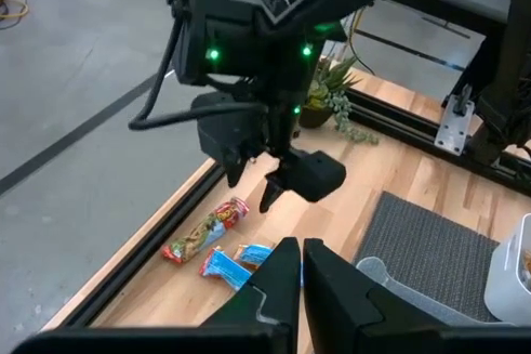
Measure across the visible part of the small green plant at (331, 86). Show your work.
Physical span ~ 14.4 cm
Edge pixels: (324, 59), (345, 136)
Span in the image = sqrt((345 - 324)**2 + (136 - 59)**2) = 80 px
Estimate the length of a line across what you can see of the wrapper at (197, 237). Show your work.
Physical span ~ 13.0 cm
Edge pixels: (170, 258), (244, 203)
Span in the image = sqrt((244 - 170)**2 + (258 - 203)**2) = 92 px
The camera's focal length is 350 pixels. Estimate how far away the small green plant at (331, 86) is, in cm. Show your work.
Distance from the camera = focal length * physical span / span in the image = 350 * 14.4 / 80 = 63.0 cm
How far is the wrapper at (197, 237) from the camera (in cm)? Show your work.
Distance from the camera = focal length * physical span / span in the image = 350 * 13.0 / 92 = 49.5 cm
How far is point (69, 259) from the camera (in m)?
1.331
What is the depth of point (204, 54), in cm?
27.7
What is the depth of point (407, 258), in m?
0.503
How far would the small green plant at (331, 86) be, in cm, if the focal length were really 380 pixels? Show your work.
Distance from the camera = focal length * physical span / span in the image = 380 * 14.4 / 80 = 68.4 cm
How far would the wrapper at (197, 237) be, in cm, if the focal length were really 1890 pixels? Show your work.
Distance from the camera = focal length * physical span / span in the image = 1890 * 13.0 / 92 = 267.1 cm
